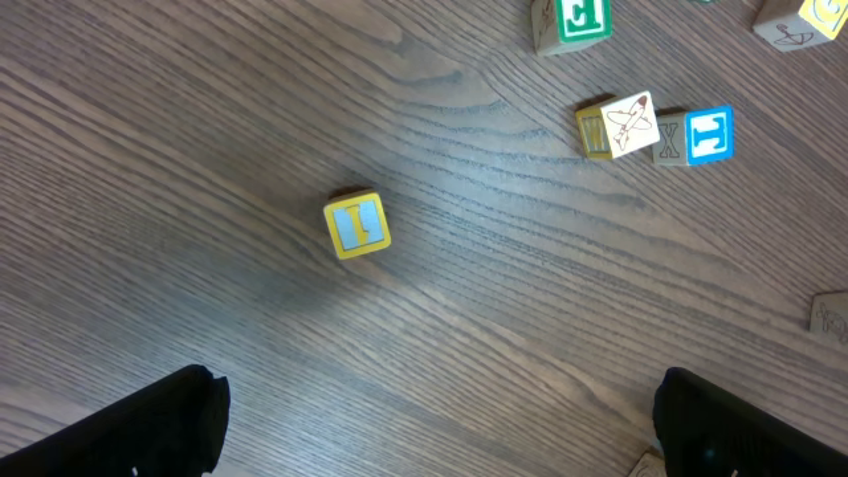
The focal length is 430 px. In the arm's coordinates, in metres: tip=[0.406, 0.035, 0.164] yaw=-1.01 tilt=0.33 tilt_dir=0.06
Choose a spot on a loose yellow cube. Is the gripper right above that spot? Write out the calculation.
Loose yellow cube: at (357, 224)
Spot straight below the gripper: (378, 249)
Gap right in the picture ≈ -0.012 m
Gap up in the picture ≈ 0.020 m
Picture right, in the arm's axes = (cos(yaw), sin(yaw)) = (cos(-1.01), sin(-1.01)) = (0.532, -0.847)
Picture up, in the arm's axes = (-sin(yaw), cos(yaw)) = (0.847, 0.532)
Move = gap right * picture right + gap up * picture up = -0.012 * (0.532, -0.847) + 0.020 * (0.847, 0.532) = (0.011, 0.021) m
Goal = tip + move = (0.406, 0.035) + (0.011, 0.021) = (0.417, 0.056) m
Distance to move = sqrt(0.011^2 + 0.021^2) = 0.024 m
Lined up (within 0.02 m)? 0.024 >= 0.02, so no
